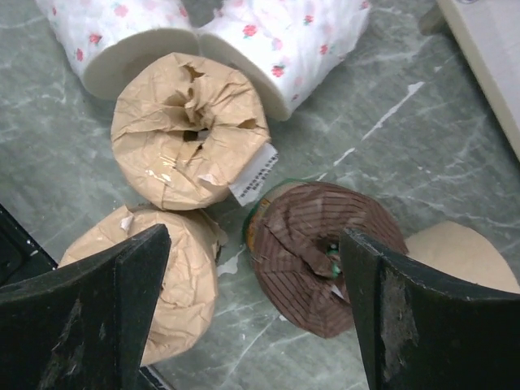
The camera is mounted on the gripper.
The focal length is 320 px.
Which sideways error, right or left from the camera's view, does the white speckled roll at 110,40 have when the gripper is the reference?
left
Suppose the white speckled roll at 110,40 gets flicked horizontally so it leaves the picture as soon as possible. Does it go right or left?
left
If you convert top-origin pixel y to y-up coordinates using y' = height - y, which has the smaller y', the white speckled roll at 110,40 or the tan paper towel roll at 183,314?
the tan paper towel roll
